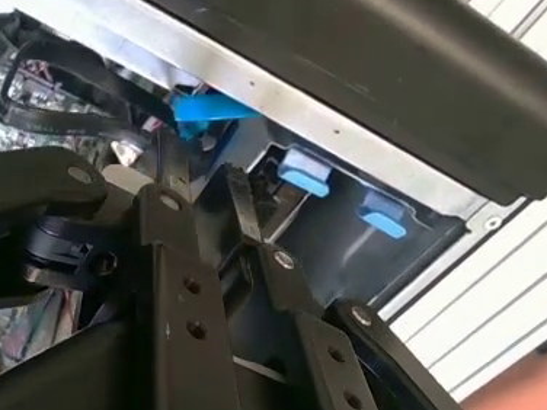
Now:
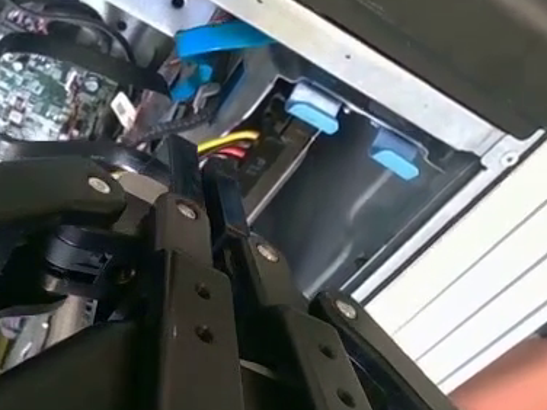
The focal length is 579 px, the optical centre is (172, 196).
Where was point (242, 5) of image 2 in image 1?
[234, 86]
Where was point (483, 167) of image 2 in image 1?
[468, 230]
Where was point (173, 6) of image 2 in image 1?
hidden
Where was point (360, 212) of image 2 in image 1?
[352, 258]
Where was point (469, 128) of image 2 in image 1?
[453, 195]
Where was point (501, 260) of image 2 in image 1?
[494, 285]
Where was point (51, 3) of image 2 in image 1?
[52, 41]
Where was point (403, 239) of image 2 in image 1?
[393, 291]
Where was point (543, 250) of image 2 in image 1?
[536, 275]
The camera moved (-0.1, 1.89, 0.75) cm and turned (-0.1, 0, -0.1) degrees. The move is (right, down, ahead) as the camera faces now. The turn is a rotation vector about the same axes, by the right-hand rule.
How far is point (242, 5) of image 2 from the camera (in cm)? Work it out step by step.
Match in image 1: (234, 86)
Lens distortion: small
With the camera's turn undone = (234, 86) rotated by (0.1, 0, 0.1) degrees = (234, 85)
Shift in y = 85 - 5 = 80 px
Pixels from centre = 85 - 196 = -111 px
Depth = (focal length · move down - pixels from centre · move ahead) / shift = (579 · 1.89 - (-111) · 0.75) / 80 = (1094.31 - (-83.25)) / 80 = 1177.56 / 80 = 14.7 cm
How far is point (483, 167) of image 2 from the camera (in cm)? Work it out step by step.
Match in image 1: (468, 230)
Lens distortion: small
With the camera's turn undone = (468, 230) rotated by (0.1, 0, 0.1) degrees = (468, 230)
Shift in y = 230 - 167 = 63 px
Pixels from centre = 230 - 196 = 34 px
Depth = (focal length · move down - pixels from centre · move ahead) / shift = (579 · 1.89 - 34 · 0.75) / 63 = (1094.31 - 25.5) / 63 = 1068.81 / 63 = 17.0 cm
